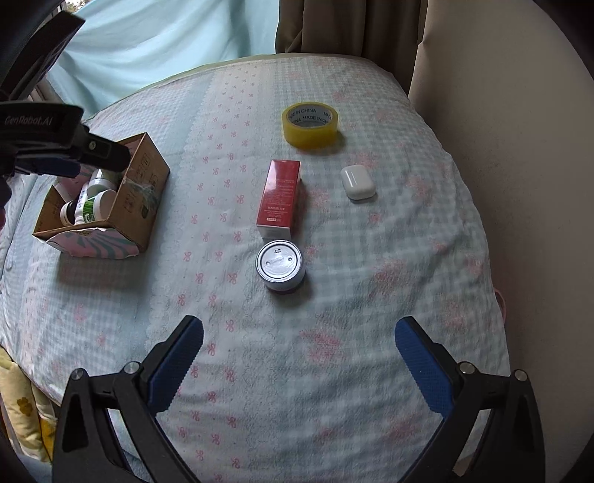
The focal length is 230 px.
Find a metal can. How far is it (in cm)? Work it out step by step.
Pixel: (279, 260)
Edge pixels: (262, 278), (300, 253)
Size in pixels = √((300 - 262)² + (278 - 253)²) = 45 px
Actual size ≈ 4.8 cm
Depth = focal length × actual size / size in pixels = 230 × 4.8 / 45 = 24.5 cm
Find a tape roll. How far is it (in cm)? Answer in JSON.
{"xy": [302, 118], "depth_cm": 36.6}
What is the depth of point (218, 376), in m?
0.223
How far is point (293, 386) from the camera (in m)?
0.216
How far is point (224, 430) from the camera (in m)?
0.195
